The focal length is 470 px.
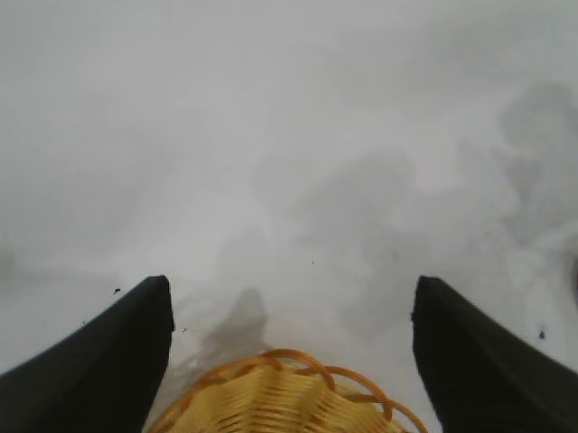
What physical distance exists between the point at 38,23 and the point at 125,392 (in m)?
0.22

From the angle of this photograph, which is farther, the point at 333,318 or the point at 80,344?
the point at 333,318

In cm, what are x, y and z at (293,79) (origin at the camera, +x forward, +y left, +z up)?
(28.6, 0.0, 7.6)

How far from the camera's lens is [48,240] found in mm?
226

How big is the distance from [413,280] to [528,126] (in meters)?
0.15

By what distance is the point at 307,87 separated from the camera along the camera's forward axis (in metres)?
0.29

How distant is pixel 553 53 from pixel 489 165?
0.12 metres

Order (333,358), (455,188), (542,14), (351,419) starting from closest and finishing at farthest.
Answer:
(351,419)
(333,358)
(455,188)
(542,14)

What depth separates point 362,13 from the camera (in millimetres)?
314

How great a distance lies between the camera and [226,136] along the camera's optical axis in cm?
26.4

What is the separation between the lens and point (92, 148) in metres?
0.24

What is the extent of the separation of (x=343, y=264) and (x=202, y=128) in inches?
4.35

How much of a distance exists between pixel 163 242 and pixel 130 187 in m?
0.03

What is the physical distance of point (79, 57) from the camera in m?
0.25

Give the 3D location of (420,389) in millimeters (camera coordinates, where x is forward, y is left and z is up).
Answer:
(254, -68, -100)

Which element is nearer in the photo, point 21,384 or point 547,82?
point 21,384

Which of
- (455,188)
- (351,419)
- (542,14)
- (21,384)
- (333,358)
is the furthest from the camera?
(542,14)

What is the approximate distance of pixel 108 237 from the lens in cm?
23.5

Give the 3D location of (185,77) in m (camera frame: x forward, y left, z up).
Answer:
(0.264, 0.061, 0.072)

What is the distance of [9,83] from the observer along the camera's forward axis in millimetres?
232

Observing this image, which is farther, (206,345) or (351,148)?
(351,148)

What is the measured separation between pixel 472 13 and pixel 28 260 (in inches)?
12.96

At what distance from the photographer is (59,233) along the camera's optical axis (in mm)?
228
